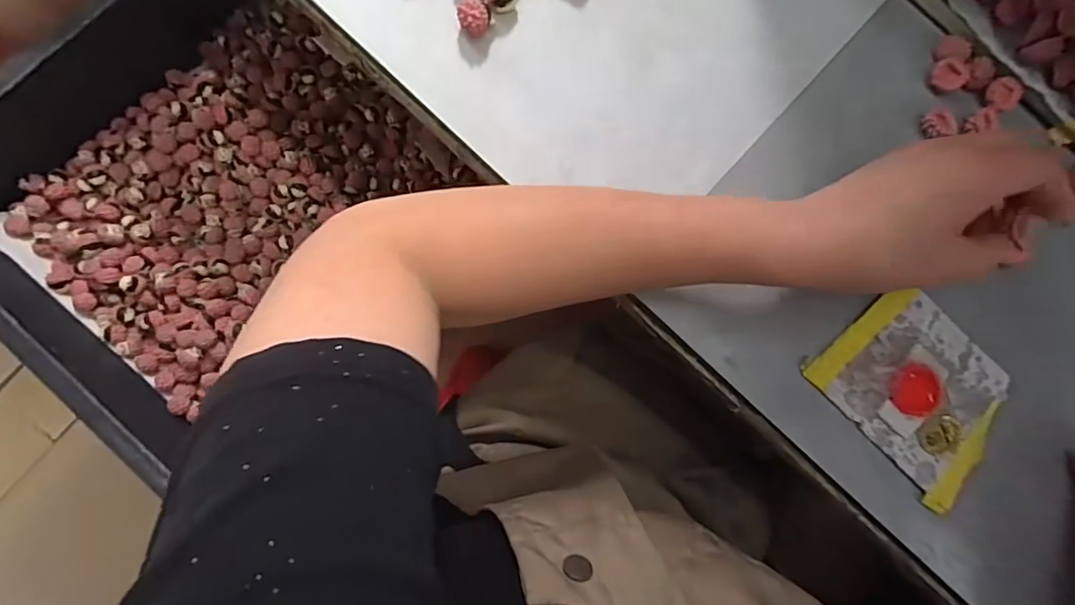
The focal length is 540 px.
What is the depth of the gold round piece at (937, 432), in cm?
31.9
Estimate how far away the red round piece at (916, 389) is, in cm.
31.6
